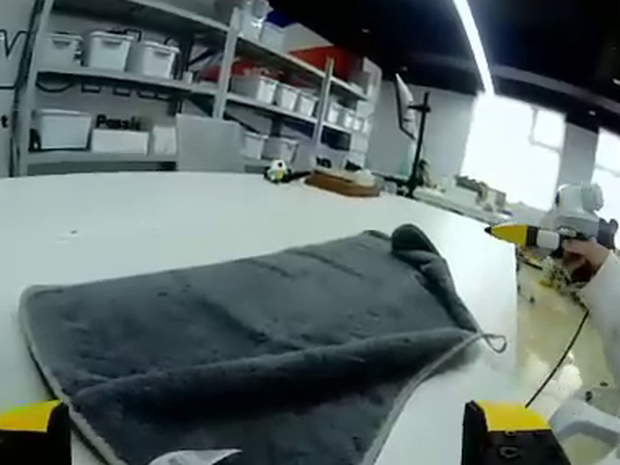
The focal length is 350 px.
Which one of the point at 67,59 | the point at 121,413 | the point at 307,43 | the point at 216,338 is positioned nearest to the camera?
the point at 121,413

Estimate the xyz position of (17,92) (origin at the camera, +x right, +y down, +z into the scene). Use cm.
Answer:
(-202.0, -107.0, 164.1)

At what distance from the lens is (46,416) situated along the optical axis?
75mm

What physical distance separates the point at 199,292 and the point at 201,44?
3293 mm

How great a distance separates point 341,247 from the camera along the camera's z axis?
63.9 centimetres

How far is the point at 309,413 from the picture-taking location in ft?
0.706

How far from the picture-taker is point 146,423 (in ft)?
0.535

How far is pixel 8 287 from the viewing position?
259 mm

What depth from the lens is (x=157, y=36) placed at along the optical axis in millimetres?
2488

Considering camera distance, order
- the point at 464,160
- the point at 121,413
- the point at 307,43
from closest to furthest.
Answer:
1. the point at 121,413
2. the point at 307,43
3. the point at 464,160

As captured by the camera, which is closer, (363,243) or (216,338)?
(216,338)

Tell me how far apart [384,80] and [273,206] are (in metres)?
6.008

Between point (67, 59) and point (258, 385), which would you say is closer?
point (258, 385)

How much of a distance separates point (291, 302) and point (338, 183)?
1.192 m

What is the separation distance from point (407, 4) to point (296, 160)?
92.20 inches

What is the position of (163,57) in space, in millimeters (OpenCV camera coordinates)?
(-974, -1248, 2042)

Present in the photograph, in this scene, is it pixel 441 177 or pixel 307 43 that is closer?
pixel 307 43

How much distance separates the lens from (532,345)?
226.3 centimetres

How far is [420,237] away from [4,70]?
8.952 feet

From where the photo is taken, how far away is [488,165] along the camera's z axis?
544.4 cm

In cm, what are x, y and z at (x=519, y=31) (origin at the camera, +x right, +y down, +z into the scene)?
(271.7, -252.0, 319.3)

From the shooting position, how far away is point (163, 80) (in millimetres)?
2099

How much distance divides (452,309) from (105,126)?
2.879 meters
